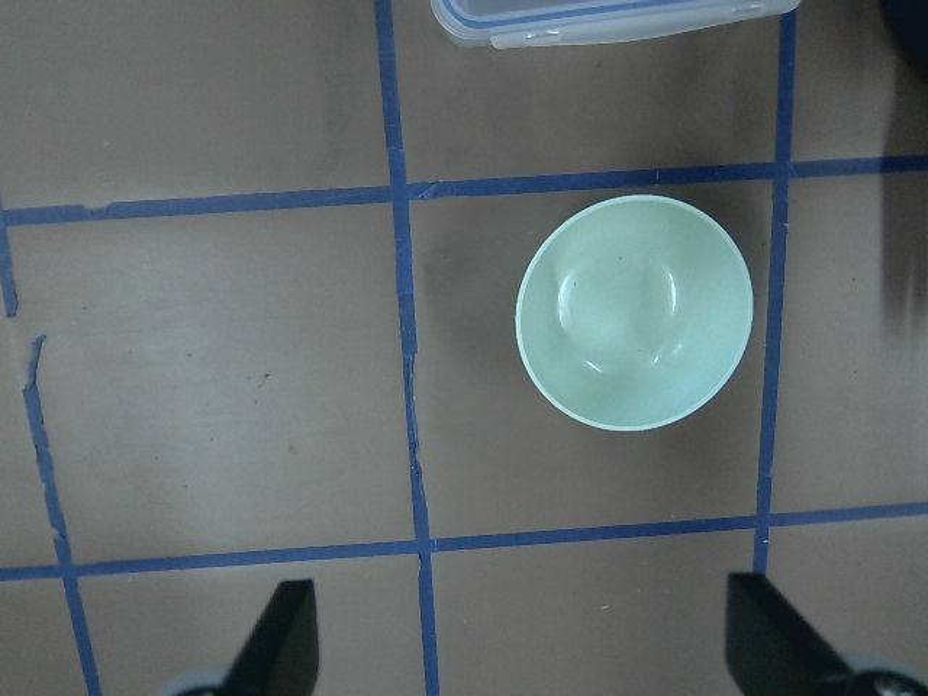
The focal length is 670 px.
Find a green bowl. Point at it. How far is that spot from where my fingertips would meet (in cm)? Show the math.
Where the fingertips would meet: at (516, 590), depth ≈ 16.0 cm
Green bowl: at (635, 303), depth ≈ 43.2 cm
Forward = object depth − fingertip depth = 43.2 − 16.0 = 27.2 cm
Right of the fingertips ≈ 9.6 cm
Down from the fingertips ≈ -8.6 cm
Straight-line distance = √(forward² + right² + down²) = √(27.2² + 9.6² + (-8.6)²) = 30.1 cm
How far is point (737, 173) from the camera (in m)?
0.420
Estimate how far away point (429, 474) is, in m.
0.459
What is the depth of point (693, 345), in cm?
41.6
